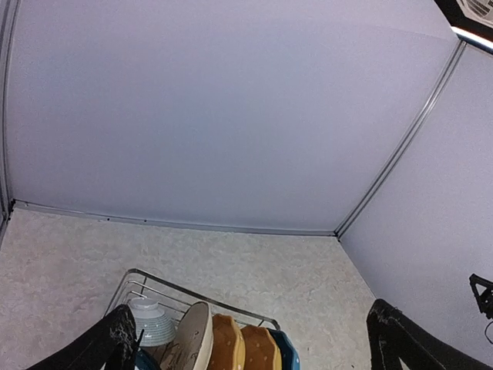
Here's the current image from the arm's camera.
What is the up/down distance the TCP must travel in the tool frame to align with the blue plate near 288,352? Target offset 28.8 centimeters down.
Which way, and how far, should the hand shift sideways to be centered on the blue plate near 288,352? Around 6.0 centimeters right.
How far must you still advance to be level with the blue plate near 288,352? Roughly 14.2 centimeters ahead of the tips.
